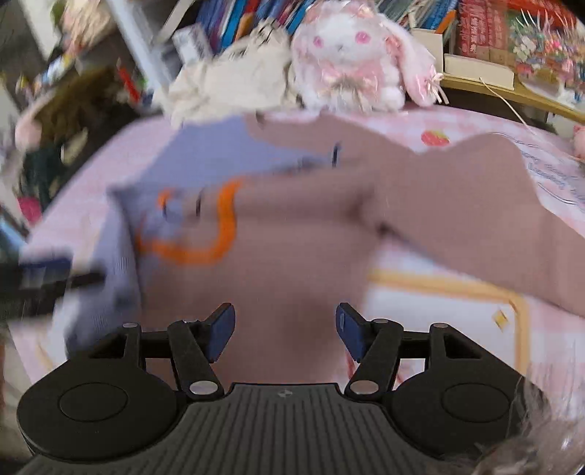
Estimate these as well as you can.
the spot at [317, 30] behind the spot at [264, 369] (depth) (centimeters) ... 11.2
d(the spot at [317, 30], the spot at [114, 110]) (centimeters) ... 62.3
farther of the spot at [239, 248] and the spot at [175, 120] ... spot at [175, 120]
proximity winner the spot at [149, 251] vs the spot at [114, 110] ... spot at [149, 251]
